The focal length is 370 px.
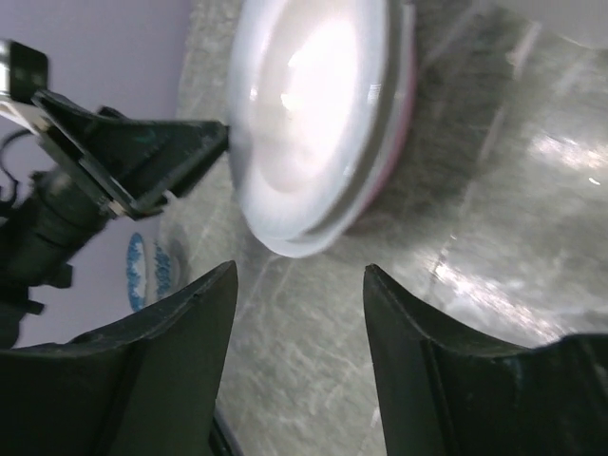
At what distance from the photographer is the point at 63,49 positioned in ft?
1.645

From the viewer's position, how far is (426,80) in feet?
0.731

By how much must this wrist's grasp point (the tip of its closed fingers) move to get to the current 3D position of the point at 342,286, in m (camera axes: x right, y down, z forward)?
(0.029, 0.027, 0.130)

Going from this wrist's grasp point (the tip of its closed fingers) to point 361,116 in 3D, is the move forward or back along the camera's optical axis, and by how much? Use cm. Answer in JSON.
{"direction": "forward", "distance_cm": 2.0}

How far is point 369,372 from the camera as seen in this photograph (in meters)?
0.258

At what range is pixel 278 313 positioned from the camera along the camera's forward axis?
34.7 cm

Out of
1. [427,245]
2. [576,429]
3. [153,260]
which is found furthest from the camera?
[153,260]

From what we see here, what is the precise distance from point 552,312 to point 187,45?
56.1 cm

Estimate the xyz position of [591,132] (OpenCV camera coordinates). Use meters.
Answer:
(0.120, -0.040, 0.158)

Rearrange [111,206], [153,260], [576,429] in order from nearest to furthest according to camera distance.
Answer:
[576,429]
[111,206]
[153,260]

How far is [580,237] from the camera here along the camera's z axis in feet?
0.527

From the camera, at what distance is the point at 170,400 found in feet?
0.270

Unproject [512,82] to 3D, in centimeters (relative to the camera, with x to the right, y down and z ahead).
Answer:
(10.0, -7.1, 18.3)

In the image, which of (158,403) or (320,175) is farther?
(320,175)

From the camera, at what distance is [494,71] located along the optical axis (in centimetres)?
19.0

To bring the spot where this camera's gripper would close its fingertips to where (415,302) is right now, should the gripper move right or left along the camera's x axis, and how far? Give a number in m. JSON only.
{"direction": "right", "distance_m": 0.033}

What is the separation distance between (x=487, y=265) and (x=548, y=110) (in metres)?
0.079

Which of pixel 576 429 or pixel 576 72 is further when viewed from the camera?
pixel 576 72

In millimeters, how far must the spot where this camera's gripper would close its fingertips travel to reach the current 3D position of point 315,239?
69

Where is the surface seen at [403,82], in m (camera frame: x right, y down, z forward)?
(0.041, -0.064, 0.165)

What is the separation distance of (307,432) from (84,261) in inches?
20.04

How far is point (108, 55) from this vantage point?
1.745 feet

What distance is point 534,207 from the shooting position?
6.90 inches

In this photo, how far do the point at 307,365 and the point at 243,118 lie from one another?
8.25 inches

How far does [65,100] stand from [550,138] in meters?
0.299

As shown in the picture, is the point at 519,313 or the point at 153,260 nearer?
the point at 519,313

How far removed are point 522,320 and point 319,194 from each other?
11.8 centimetres
